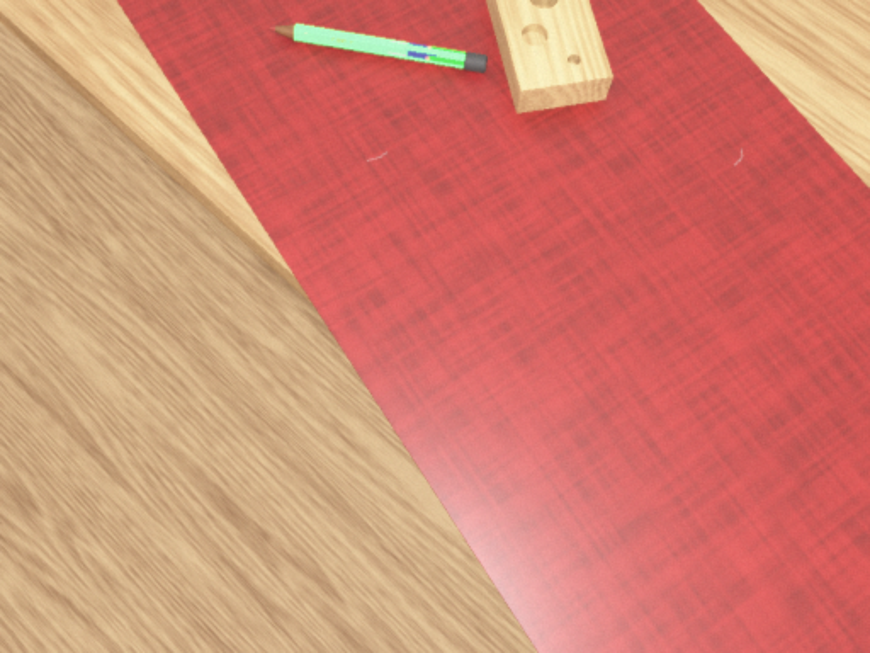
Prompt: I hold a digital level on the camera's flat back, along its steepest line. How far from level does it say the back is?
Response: approx. 20°

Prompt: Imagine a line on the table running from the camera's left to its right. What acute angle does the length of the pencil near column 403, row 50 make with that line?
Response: approx. 10°

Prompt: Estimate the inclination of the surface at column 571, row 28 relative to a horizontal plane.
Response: approx. 0°

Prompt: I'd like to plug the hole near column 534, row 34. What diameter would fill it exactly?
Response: approx. 15 millimetres

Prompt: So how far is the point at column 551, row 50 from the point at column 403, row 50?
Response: approx. 81 millimetres

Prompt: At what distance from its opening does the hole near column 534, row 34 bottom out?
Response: approx. 7 millimetres

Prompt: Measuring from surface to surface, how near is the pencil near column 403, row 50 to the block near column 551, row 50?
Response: approx. 9 millimetres

